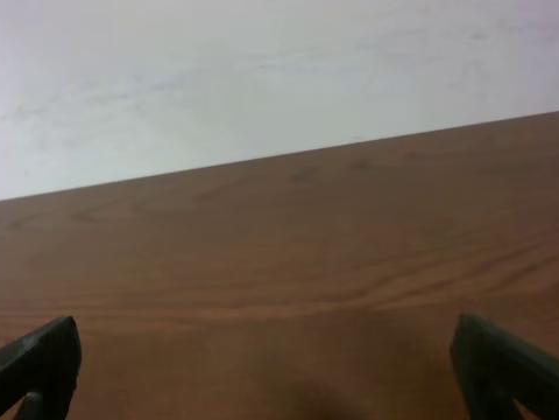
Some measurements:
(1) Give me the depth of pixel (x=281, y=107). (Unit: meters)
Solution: 0.582 meters
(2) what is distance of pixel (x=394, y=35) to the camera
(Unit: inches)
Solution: 20.9 inches
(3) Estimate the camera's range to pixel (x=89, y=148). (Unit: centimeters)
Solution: 61.2 centimeters
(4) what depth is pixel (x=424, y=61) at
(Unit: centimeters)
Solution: 55.0 centimeters
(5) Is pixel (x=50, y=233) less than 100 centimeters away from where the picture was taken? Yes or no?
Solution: Yes
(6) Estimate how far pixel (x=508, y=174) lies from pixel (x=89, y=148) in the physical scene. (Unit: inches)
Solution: 24.1 inches
